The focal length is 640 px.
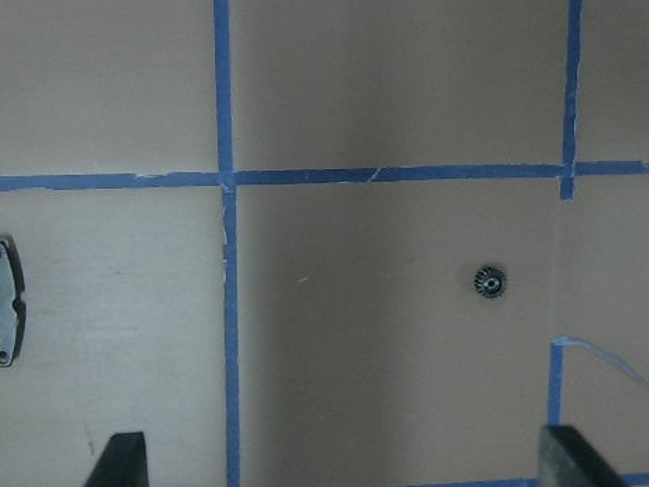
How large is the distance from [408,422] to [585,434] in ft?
0.450

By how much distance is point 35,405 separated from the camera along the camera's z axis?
45.9 centimetres

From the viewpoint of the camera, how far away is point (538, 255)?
0.478 metres

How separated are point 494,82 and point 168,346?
29.7cm

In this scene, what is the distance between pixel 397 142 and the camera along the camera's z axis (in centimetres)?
45.2

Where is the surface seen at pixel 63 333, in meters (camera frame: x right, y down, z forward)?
(-0.186, 0.064, 0.452)

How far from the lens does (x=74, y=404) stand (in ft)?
1.515

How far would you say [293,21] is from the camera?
0.430m

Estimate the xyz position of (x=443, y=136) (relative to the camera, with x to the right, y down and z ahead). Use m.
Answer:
(0.083, -0.075, 0.454)

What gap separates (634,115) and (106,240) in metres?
0.384

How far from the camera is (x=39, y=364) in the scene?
17.87 inches

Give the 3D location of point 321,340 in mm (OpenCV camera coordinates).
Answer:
(-3, 70, 472)

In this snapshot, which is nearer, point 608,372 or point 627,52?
point 627,52

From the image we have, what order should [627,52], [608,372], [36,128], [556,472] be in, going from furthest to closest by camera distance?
[608,372] → [627,52] → [36,128] → [556,472]

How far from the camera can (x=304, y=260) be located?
460mm

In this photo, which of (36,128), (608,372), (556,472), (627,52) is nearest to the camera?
(556,472)

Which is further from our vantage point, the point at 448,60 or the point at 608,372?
the point at 608,372

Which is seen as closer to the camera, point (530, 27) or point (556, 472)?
point (556, 472)

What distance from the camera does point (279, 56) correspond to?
433 millimetres

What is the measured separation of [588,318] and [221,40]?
33.3 centimetres

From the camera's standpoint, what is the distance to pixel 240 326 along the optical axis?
1.523 ft

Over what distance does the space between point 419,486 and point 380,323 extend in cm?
13.1

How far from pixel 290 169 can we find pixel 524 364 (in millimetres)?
227
